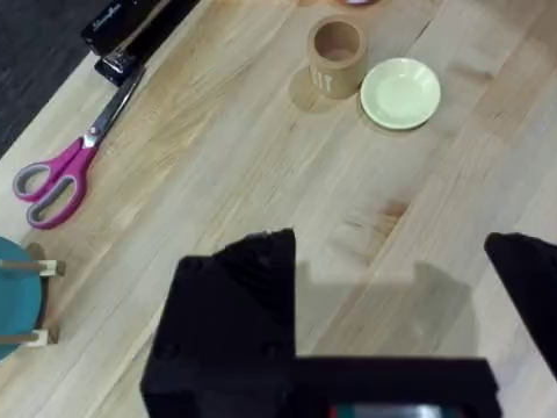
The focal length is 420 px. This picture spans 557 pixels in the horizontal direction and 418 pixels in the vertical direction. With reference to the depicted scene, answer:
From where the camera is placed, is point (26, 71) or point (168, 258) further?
point (26, 71)

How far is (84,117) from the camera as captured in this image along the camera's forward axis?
0.488 metres

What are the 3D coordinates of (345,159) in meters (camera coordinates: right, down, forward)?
(0.068, -0.050, 0.430)

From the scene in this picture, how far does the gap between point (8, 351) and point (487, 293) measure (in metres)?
0.439

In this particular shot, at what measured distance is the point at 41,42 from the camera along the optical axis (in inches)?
64.53

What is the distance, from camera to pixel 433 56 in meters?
0.443

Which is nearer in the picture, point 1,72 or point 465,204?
point 465,204

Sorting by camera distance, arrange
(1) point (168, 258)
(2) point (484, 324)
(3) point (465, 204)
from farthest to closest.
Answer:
(1) point (168, 258)
(3) point (465, 204)
(2) point (484, 324)

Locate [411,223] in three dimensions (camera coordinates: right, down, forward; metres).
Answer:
(0.129, 0.014, 0.404)

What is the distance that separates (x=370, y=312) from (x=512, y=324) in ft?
0.410

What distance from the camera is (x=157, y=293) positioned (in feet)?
1.394

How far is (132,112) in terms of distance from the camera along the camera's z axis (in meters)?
0.480

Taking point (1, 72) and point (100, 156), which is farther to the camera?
point (1, 72)

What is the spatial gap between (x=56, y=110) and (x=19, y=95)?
1.335 metres

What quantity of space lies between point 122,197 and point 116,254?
6.1 cm

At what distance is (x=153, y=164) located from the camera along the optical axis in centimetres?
46.1

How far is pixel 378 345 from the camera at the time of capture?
382 mm

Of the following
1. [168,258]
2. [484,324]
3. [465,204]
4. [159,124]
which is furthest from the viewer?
[159,124]

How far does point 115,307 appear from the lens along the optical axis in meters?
0.428

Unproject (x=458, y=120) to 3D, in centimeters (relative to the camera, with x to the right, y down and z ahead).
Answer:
(18.3, -9.0, 42.1)

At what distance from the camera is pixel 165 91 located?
18.93 inches

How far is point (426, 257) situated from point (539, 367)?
132mm

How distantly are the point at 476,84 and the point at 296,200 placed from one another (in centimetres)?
22.0
